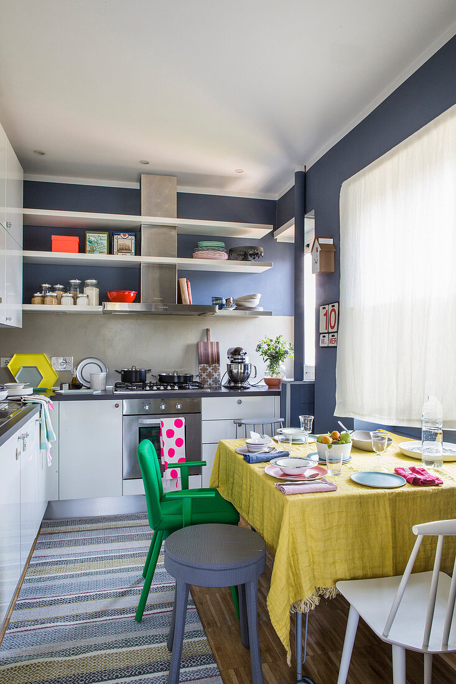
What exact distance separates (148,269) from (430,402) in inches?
99.5

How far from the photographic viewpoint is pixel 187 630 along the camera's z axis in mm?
2127

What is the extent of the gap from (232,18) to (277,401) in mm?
2719

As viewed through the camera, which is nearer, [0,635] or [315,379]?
[0,635]

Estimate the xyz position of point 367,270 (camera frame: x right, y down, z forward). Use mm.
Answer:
(858, -443, 2895)

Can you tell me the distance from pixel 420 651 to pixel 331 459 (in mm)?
712

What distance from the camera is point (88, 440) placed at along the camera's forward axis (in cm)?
356

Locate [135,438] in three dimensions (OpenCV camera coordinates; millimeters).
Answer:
(-720, 751, 3648)

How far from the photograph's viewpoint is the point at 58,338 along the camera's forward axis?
4.05 metres

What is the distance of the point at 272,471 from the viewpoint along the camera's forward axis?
1.93 meters

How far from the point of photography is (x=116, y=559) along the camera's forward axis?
9.45 ft

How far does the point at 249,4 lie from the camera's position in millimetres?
2043

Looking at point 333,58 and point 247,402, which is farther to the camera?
point 247,402

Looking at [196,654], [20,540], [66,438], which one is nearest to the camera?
[196,654]

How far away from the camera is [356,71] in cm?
254

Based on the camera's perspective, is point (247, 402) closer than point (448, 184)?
No

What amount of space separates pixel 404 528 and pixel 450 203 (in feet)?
4.88

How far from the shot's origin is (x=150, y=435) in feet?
12.1

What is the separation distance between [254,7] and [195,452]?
9.60 feet

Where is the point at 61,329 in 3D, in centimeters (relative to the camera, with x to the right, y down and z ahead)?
(-144, -11, 406)

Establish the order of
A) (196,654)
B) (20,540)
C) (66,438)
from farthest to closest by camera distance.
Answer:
1. (66,438)
2. (20,540)
3. (196,654)

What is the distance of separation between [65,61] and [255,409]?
272cm

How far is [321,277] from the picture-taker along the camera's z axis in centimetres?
354
